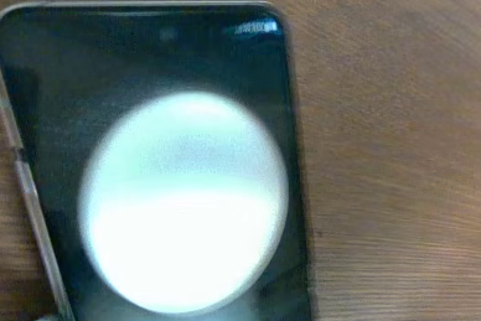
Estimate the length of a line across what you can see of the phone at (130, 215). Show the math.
Actual size ≈ 7.1 cm
Opposite edges: (32, 226), (302, 198)
Size in pixels = √((302 - 32)² + (226 - 198)²) = 271 px
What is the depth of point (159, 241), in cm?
10.0
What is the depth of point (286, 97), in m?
0.113
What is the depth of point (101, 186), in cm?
9.1
